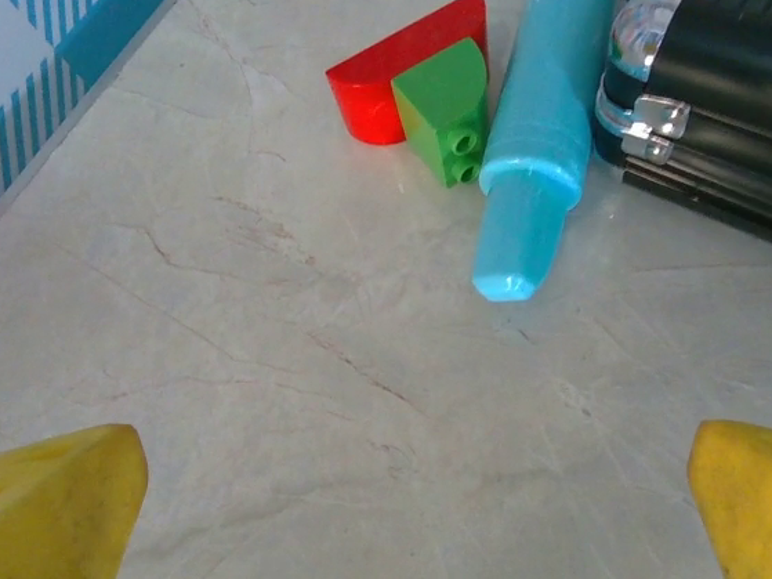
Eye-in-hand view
Looking through the wrist camera, the vertical separation between the gripper's forward line and the red block at (x=391, y=82) is forty-three millimetres up.
Relative to the end effector, the green block at (x=445, y=109) falls on the right.
In its own frame, the gripper should go toward the blue pen by thirty-nine millimetres to the right and thirty-nine millimetres up.
The TCP must translate sideways to align with the red block at (x=391, y=82), by seven millimetres to the left.
Only counting the approach direction, the green block at (x=445, y=109) is forward of the fingertip plane by one hundred six millimetres.
Depth-wise, along the approach, the blue pen lies in front of the fingers by ninety-six millimetres.
Looking through the wrist camera, the vertical separation between the gripper's forward line and the green block at (x=445, y=109) is thirty-seven millimetres up.
